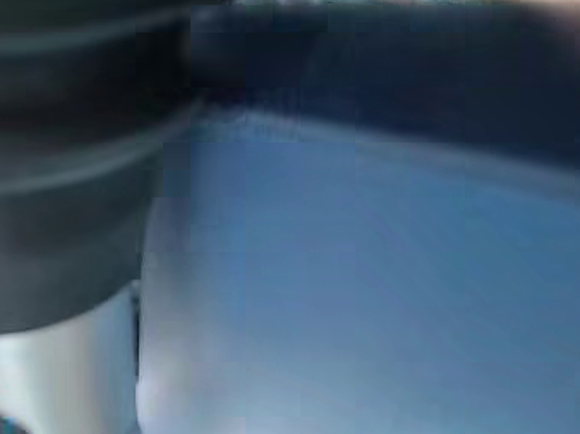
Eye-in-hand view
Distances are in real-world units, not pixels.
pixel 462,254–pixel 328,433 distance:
4.2 cm
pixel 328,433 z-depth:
8.9 cm
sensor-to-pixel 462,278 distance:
6.5 cm
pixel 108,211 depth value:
6.0 cm
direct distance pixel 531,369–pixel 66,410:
5.9 cm
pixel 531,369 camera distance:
6.8 cm
